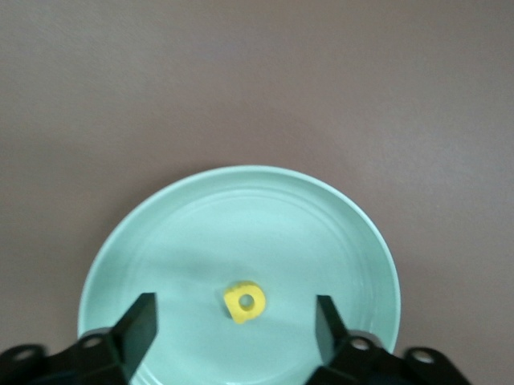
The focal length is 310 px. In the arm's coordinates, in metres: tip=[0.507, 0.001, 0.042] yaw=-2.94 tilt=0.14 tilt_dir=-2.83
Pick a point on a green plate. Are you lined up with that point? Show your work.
Green plate: at (265, 208)
Going straight down, the gripper lands at: (232, 277)
Error right in the picture ≈ 0.021 m
Error up in the picture ≈ 0.046 m
Picture right, in the arm's axes = (cos(yaw), sin(yaw)) = (cos(-2.94), sin(-2.94)) = (-0.980, -0.200)
Picture up, in the arm's axes = (-sin(yaw), cos(yaw)) = (0.200, -0.980)
Move = error right · picture right + error up · picture up = 0.021 · (-0.980, -0.200) + 0.046 · (0.200, -0.980) = (-0.011, -0.049) m
New position = tip + move = (0.507, 0.001) + (-0.011, -0.049) = (0.496, -0.048) m
Distance to move = √((-0.011)² + (-0.049)²) = 0.050 m
Lined up (within 0.02 m)? 0.050 ≥ 0.02, so no
